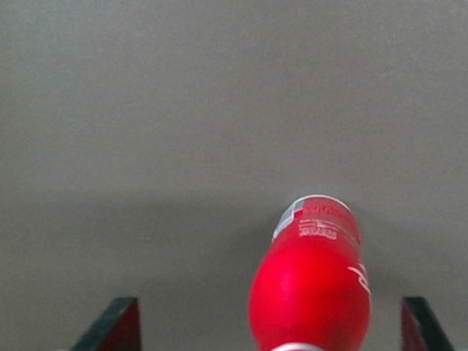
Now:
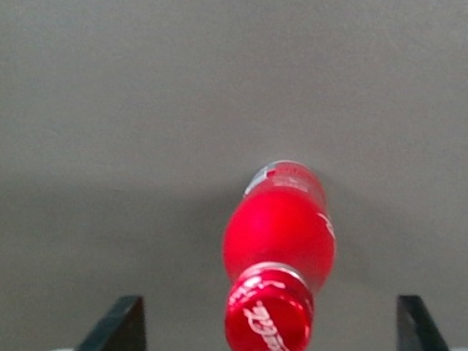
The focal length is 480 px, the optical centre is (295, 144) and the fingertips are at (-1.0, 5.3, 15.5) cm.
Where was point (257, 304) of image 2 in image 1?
out of view
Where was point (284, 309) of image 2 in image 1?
out of view
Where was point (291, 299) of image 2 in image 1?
out of view
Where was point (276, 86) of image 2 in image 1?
[295, 116]
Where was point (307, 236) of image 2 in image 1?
[336, 300]
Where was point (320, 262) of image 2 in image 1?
[353, 328]
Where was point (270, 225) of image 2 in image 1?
[295, 291]
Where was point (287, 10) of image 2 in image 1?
[298, 35]
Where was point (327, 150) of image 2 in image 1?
[357, 179]
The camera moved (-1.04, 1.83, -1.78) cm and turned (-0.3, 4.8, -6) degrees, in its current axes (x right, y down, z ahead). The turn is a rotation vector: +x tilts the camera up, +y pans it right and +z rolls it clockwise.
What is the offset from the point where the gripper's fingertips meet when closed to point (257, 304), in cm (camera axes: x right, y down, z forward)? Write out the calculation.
Same point in image 1: out of view, so can't triangulate
Estimated depth ≈ 14.0 cm
Right of the camera = (x - centre x) × depth / focal length = (257 - 295) × 14.0 / 480 = -1.1 cm
Down from the camera = (y - centre y) × depth / focal length = (304 - 144) × 14.0 / 480 = 4.7 cm
From the fingertips = (right, down, depth) - fingertips = (-1.1, 4.7, 14.0) - (-1.0, 5.3, 15.5) = (-0.1, -0.6, -1.5) cm
Between the fingers? yes
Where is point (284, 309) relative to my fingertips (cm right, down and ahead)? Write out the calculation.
Same point in image 1: out of view, so can't triangulate
Estimated depth ≈ 14.0 cm
Right of the camera = (x - centre x) × depth / focal length = (284 - 295) × 14.0 / 480 = -0.3 cm
Down from the camera = (y - centre y) × depth / focal length = (309 - 144) × 14.0 / 480 = 4.8 cm
From the fingertips = (right, down, depth) - fingertips = (-0.3, 4.8, 14.0) - (-1.0, 5.3, 15.5) = (0.7, -0.5, -1.5) cm
Between the fingers? yes
